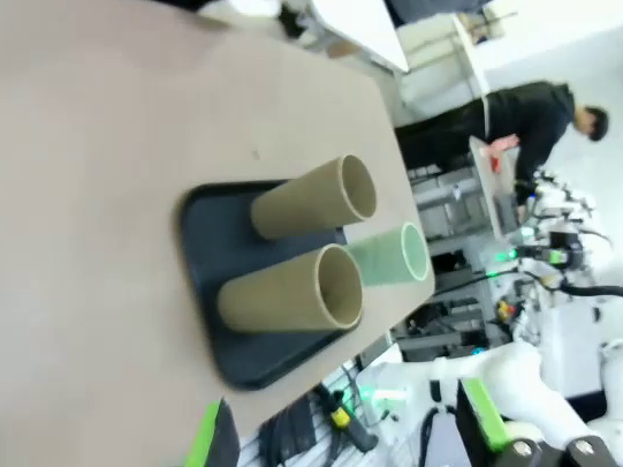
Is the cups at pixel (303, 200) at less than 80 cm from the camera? yep
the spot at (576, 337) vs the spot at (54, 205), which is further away The spot at (576, 337) is the more distant one.
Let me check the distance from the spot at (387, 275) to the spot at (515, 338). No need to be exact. Approximately 191 cm.
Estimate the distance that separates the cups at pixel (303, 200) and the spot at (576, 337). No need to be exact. That's roughly 222 cm.
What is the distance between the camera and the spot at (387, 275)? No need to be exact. Maybe 59 cm.
